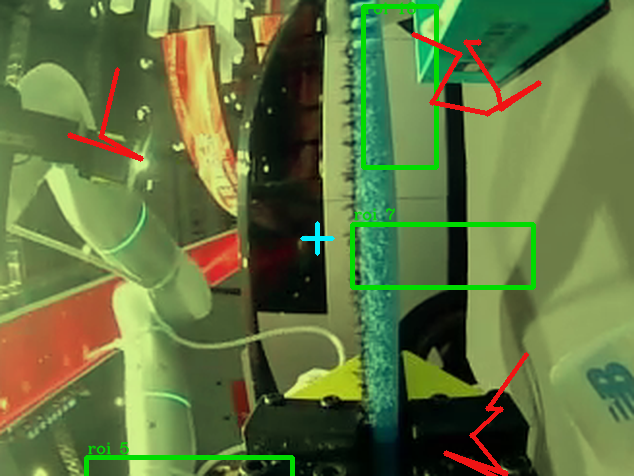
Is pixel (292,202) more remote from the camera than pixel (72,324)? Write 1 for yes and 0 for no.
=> 0
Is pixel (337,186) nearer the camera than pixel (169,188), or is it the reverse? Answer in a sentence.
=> Of pixel (337,186) and pixel (169,188), the camera is closer to pixel (337,186).
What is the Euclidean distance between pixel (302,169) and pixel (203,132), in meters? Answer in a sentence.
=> Pixel (302,169) and pixel (203,132) are 4.55 metres apart.
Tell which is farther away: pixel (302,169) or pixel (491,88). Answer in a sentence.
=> Of pixel (302,169) and pixel (491,88), the more remote from the camera is pixel (302,169).
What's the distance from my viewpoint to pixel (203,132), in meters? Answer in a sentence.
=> The range from the camera to pixel (203,132) is 6.65 metres.
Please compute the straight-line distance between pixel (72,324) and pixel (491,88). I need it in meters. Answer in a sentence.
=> As the crow flies, pixel (72,324) to pixel (491,88) is 6.06 metres.
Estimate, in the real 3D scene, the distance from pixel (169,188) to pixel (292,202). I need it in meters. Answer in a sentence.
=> A string stretched from pixel (169,188) to pixel (292,202) would measure 4.88 metres.
